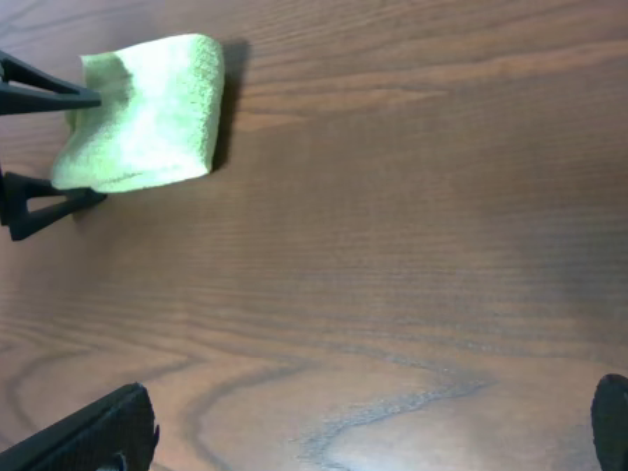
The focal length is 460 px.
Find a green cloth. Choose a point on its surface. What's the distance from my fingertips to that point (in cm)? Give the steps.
Where the fingertips would meet: at (361, 416), depth ≈ 9.5 cm
Green cloth: at (144, 139), depth ≈ 35.6 cm
Forward = object depth − fingertip depth = 35.6 − 9.5 = 26.1 cm
Right of the fingertips ≈ -17.2 cm
Down from the fingertips ≈ -12.2 cm
Straight-line distance = √(forward² + right² + down²) = √(26.1² + (-17.2)² + (-12.2)²) = 33.6 cm
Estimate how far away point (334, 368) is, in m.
0.27
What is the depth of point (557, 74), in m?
0.27
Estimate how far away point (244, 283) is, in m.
0.32
